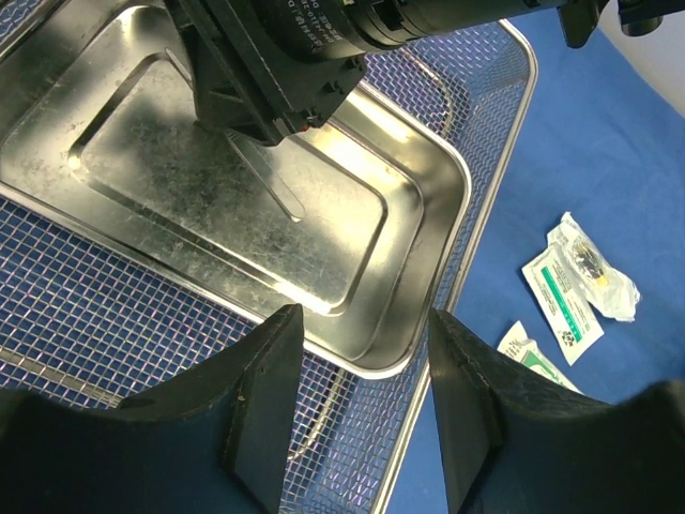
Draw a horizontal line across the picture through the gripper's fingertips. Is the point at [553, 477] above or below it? Below.
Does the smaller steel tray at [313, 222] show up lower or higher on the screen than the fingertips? Higher.
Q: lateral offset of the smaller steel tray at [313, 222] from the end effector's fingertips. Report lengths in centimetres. Left: 3.4 cm.
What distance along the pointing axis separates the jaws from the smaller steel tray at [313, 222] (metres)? 0.124 m.
